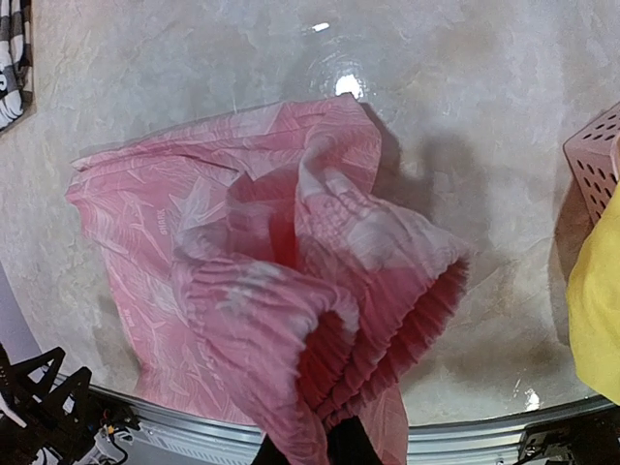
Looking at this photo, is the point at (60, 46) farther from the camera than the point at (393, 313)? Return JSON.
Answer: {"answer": true}
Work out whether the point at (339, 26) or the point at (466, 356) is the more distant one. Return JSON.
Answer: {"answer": "point at (466, 356)"}
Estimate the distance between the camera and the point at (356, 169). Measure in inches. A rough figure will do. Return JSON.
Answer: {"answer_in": 9}
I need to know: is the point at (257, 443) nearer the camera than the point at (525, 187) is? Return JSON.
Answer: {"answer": true}
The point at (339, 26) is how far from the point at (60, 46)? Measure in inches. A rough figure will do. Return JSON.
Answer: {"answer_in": 13}
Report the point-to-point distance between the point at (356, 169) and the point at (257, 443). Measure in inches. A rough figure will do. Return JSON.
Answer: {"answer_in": 8}
